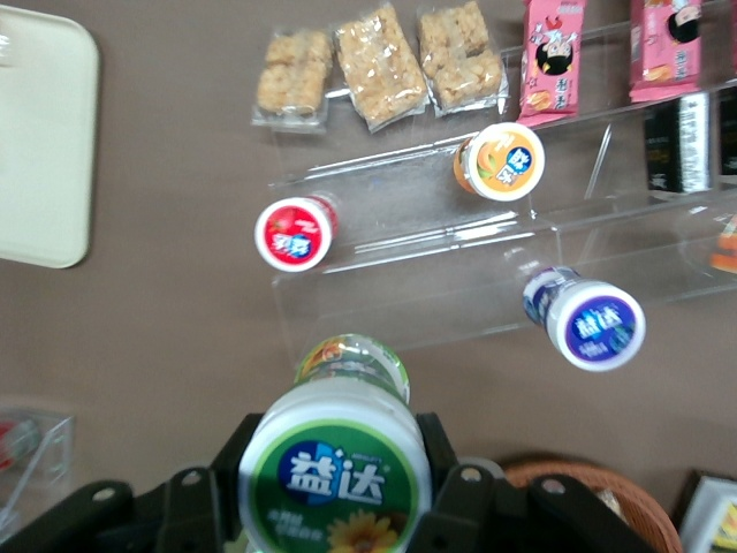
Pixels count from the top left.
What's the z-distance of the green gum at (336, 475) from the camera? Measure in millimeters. The camera is 117 mm from the green gum at (336, 475).
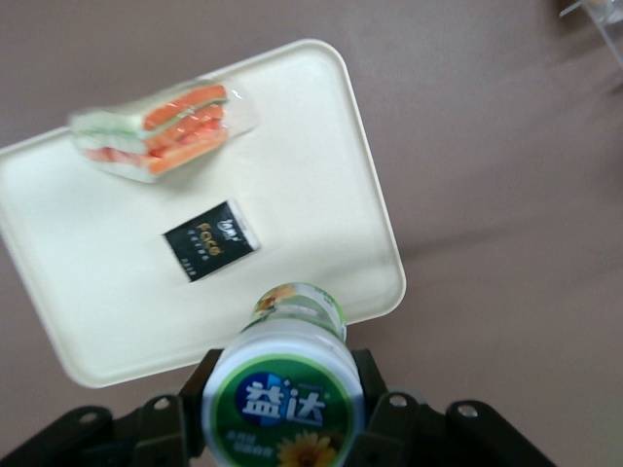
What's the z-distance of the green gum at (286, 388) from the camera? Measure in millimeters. The camera is 118 mm from the green gum at (286, 388).
